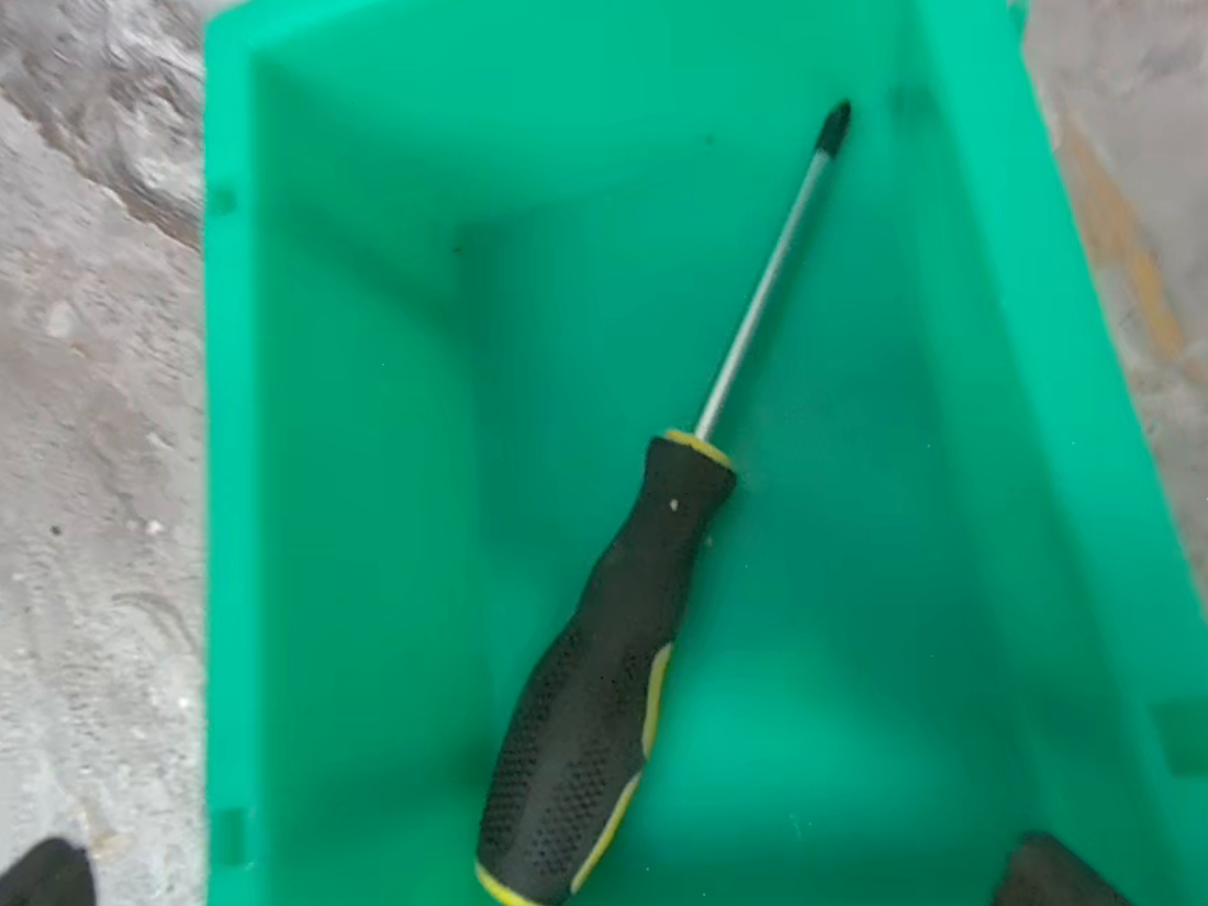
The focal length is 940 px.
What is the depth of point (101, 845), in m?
0.227
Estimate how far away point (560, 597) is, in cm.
19.7
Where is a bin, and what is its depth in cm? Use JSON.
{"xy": [335, 476], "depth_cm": 16.2}
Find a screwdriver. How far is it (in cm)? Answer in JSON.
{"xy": [605, 679], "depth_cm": 17.0}
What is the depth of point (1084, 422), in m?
0.107
